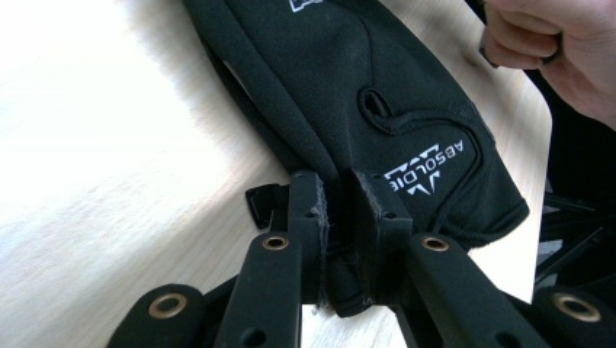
1. What is the depth value of the glove at (x=349, y=93) (m)?
0.104
2. Which sits in front relative to the camera, the surface at (x=330, y=222) or the surface at (x=388, y=284)?
surface at (x=388, y=284)
3. The surface at (x=430, y=83) and the surface at (x=23, y=126): which of them is farther from the lens?
surface at (x=430, y=83)
4. Estimate depth: the surface at (x=368, y=87). Answer in m.
0.108
5. Give the 3D distance separating the surface at (x=327, y=283) and the glove at (x=349, y=93). Answer in m.
0.060
6. Between the surface at (x=388, y=284) and the surface at (x=368, y=87), how far is it (m)?
0.065
